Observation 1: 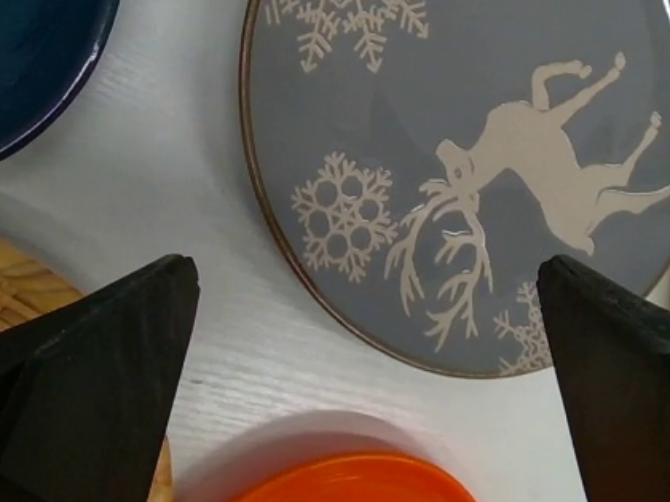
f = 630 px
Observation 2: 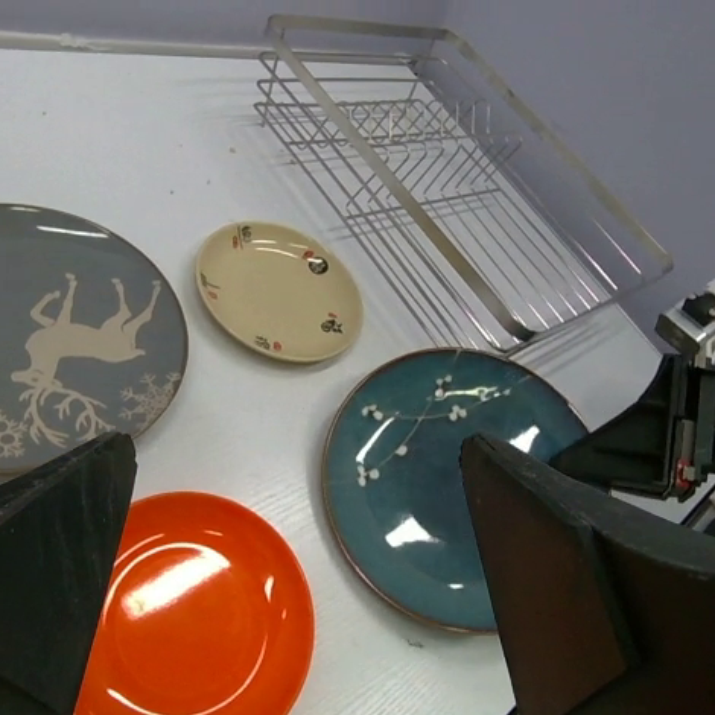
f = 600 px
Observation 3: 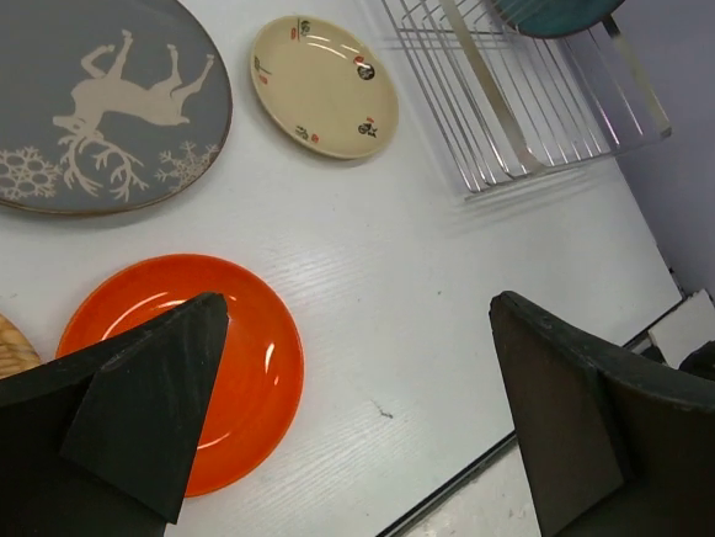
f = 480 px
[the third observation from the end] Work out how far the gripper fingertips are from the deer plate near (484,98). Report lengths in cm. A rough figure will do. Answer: About 11 cm straight-line.
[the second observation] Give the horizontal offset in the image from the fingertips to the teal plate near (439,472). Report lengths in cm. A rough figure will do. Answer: Probably 10 cm right.
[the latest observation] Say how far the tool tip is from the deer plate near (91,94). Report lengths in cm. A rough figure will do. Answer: Distance is 29 cm.
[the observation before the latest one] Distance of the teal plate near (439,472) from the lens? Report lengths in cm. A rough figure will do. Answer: Maybe 45 cm.
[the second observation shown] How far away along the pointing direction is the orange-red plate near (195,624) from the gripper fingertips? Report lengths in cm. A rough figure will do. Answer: 2 cm along the approach axis.
